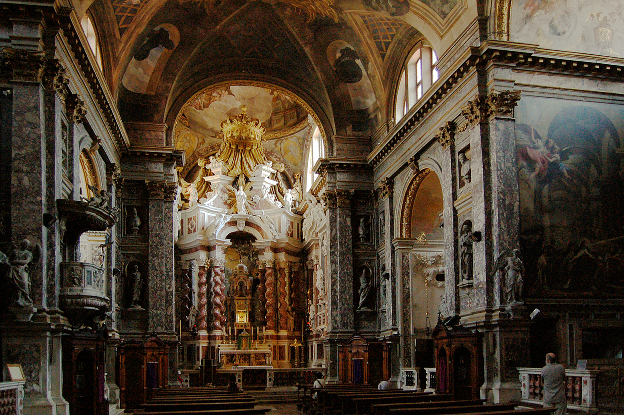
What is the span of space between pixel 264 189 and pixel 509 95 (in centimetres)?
2054

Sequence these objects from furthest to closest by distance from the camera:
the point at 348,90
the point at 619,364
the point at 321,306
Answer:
the point at 321,306, the point at 348,90, the point at 619,364

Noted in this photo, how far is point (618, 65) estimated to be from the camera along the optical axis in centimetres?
1644

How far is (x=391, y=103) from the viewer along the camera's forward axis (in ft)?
78.0

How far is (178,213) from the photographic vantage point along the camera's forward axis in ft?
109

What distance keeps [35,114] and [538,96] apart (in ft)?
38.3

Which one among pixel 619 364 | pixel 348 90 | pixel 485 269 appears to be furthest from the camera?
pixel 348 90

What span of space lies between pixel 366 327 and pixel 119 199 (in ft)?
33.1

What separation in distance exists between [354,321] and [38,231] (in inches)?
539

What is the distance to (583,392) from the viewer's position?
38.4ft

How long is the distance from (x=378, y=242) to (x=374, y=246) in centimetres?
27

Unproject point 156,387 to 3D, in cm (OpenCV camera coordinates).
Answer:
(-506, 584, 2125)

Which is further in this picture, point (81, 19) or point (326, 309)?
point (326, 309)

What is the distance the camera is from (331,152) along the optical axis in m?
25.5

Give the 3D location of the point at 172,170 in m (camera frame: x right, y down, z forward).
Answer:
(-5.22, -1.37, 24.36)

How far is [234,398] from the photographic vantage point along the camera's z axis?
14.1m

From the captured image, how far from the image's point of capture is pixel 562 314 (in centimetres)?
1520

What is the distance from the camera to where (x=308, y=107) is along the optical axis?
26219 millimetres

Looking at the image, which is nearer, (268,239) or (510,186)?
(510,186)

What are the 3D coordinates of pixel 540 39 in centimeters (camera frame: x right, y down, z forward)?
(577, -424, 1645)

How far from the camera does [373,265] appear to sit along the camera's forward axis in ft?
81.3

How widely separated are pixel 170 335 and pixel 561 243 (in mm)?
13523

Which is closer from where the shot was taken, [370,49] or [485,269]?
[485,269]
